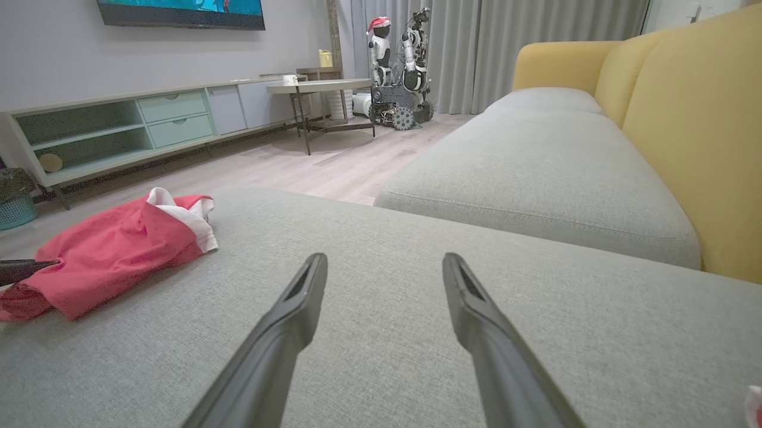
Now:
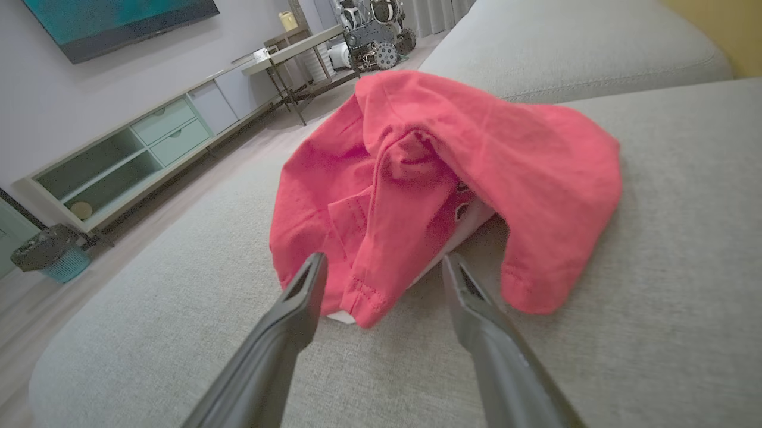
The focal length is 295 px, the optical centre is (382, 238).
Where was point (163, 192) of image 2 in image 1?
[143, 170]
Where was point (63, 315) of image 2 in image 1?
out of view
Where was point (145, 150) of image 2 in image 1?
[142, 126]
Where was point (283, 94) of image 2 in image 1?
[298, 119]
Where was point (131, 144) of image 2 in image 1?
[130, 116]
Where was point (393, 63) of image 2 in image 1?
[407, 127]
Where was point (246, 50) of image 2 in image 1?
[277, 69]
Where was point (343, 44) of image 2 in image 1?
[368, 94]
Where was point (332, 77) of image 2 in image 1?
[349, 119]
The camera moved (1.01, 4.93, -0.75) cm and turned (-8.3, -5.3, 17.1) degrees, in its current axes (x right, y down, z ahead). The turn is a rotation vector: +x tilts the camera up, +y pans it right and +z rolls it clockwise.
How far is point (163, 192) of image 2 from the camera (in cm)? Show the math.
Same point in image 1: (143, 170)
Lens distortion: small
Without the rotation = (143, 170) rotated by (8.3, 5.3, -17.1) degrees = (165, 198)
Shift in y = 198 - 192 = 6 px, too small to triangulate
Depth by eye: about 209.4 cm
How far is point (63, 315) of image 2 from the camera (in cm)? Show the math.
Same point in image 1: out of view, so can't triangulate
Depth by eye: about 122.2 cm
